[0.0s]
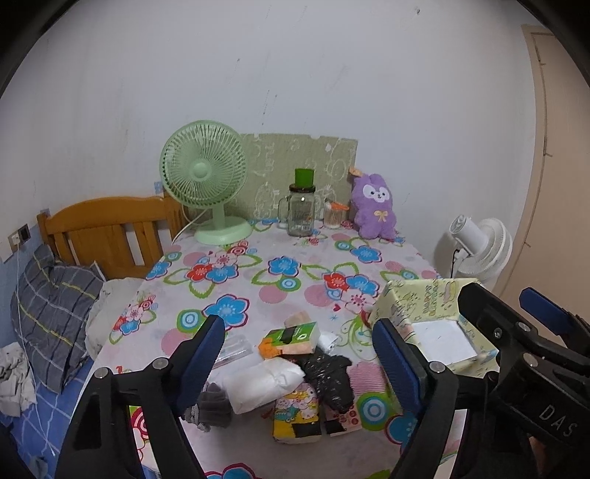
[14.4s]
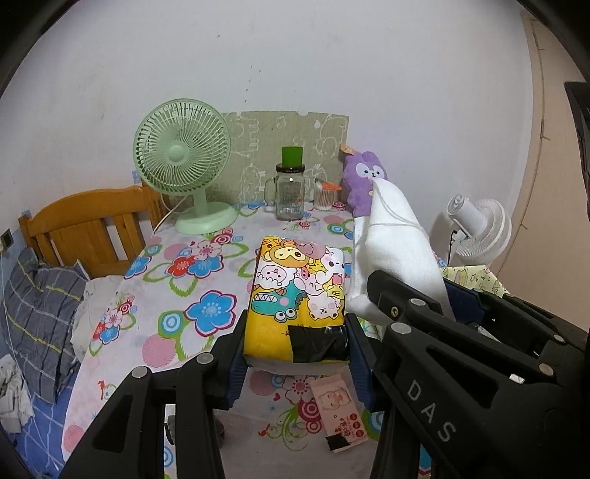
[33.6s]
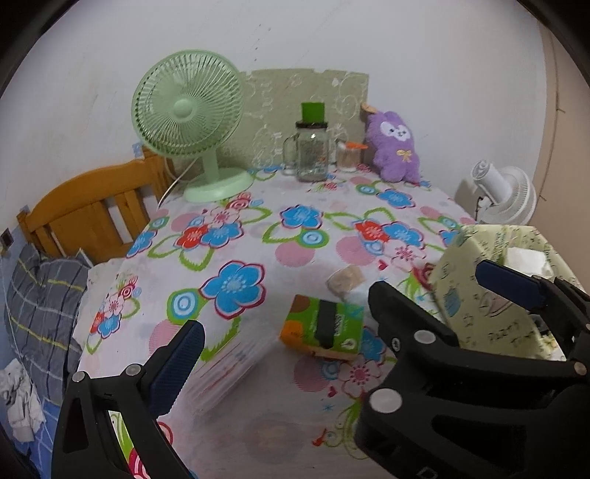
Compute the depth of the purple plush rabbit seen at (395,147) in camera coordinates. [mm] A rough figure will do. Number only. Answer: 483
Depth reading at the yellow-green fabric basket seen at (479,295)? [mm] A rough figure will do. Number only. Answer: 156
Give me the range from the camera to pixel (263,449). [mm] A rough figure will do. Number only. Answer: 133
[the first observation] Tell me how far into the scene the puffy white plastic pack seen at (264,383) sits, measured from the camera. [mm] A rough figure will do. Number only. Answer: 218
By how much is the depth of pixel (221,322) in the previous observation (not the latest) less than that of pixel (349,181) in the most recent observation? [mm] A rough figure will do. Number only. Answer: 198
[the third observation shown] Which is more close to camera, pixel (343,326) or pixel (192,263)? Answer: pixel (343,326)
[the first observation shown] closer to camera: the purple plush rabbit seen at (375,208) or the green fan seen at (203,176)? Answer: green fan
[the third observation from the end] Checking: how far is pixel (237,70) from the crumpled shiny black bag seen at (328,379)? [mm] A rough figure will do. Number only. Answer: 784
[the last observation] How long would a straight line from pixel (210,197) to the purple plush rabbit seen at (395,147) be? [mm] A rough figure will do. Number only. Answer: 457
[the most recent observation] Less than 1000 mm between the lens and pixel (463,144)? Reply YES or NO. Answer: YES
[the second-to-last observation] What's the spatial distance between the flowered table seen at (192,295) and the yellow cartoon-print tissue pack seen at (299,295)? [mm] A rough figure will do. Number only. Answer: 303
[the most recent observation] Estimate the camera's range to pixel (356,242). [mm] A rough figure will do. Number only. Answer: 328
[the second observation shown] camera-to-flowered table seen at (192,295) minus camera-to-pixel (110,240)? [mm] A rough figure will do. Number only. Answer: -295
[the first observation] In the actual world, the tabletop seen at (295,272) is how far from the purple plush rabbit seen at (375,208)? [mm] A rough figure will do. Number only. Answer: 328
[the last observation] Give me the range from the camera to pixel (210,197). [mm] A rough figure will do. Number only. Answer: 452
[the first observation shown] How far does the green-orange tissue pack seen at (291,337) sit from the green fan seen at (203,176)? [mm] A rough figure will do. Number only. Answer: 384
